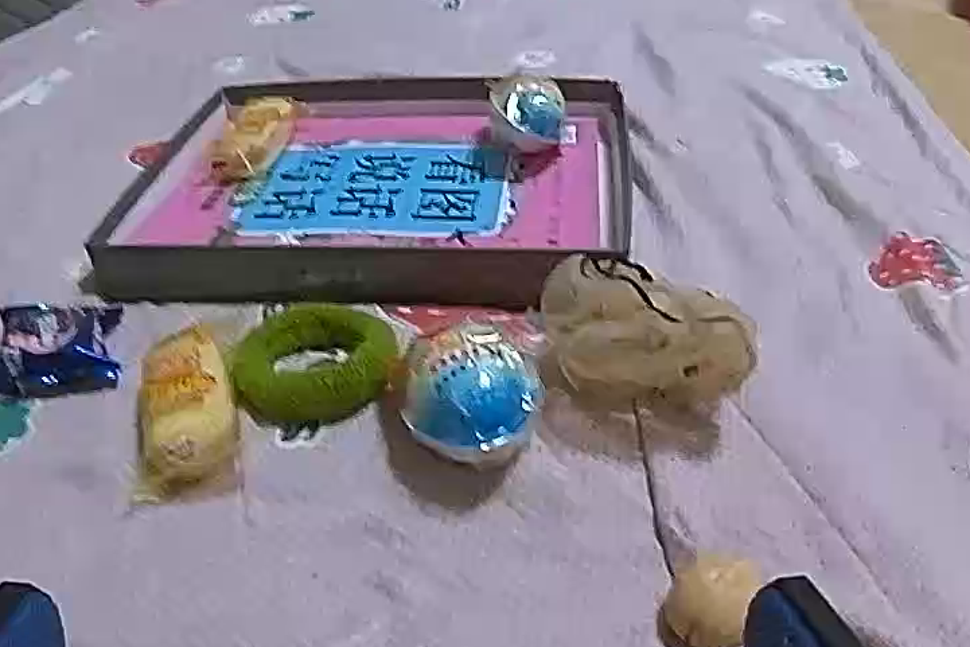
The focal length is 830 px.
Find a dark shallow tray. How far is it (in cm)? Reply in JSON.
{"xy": [338, 271], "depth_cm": 42.8}
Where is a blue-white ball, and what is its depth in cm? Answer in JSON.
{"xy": [472, 398], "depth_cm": 29.2}
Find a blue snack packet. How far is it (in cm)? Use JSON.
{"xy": [58, 347], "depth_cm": 38.1}
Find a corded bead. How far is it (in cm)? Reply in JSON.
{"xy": [708, 603], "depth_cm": 24.4}
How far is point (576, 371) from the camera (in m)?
0.322
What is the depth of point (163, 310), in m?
0.450
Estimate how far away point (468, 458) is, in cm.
29.8
